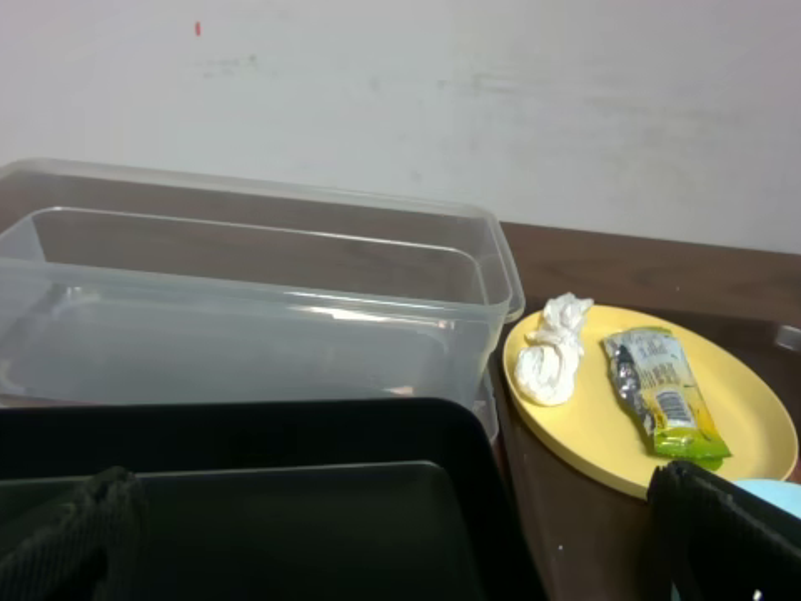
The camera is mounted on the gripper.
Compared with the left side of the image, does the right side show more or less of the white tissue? more
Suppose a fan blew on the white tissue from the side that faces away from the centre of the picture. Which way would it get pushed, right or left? left
